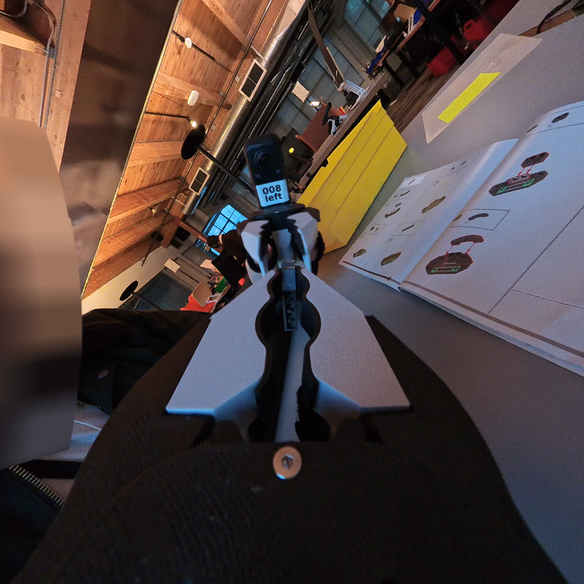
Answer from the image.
<question>Is pixel (x=430, y=64) farther from the camera than pixel (x=73, y=167), or is it the other way around?</question>
<answer>pixel (x=430, y=64)</answer>
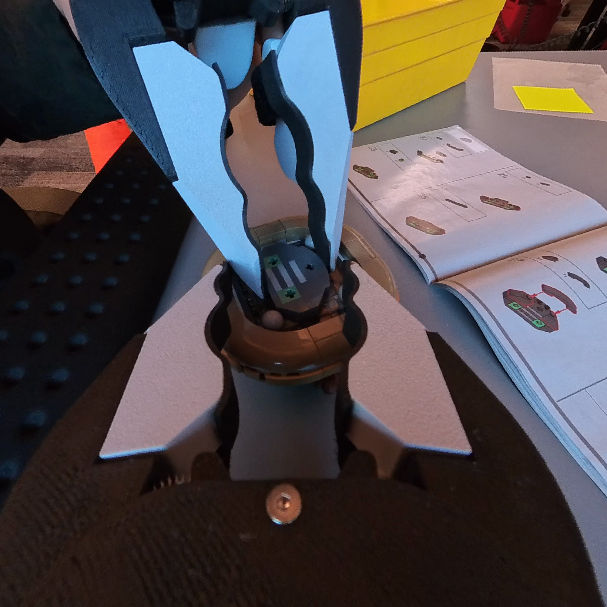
<question>Is pixel (x=430, y=29) farther from the camera than pixel (x=504, y=261), or is it the other way around?</question>
<answer>pixel (x=430, y=29)</answer>
